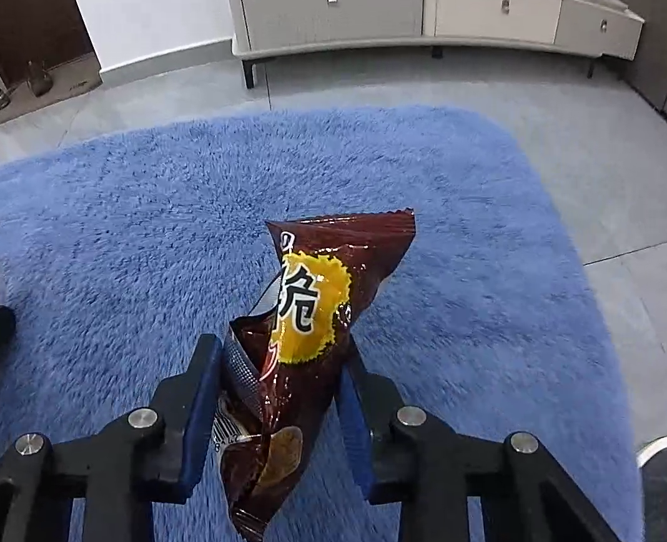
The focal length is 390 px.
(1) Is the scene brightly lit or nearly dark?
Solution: Brightly lit
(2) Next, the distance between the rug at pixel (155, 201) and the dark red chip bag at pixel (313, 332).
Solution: 154 mm
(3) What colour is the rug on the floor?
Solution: Blue
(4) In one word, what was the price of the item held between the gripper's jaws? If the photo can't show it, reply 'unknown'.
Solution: Unknown
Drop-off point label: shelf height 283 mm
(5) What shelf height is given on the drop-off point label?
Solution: 283 mm
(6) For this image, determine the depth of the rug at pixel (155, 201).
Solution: 204 mm
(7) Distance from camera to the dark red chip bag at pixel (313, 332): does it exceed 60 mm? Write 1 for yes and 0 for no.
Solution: 1
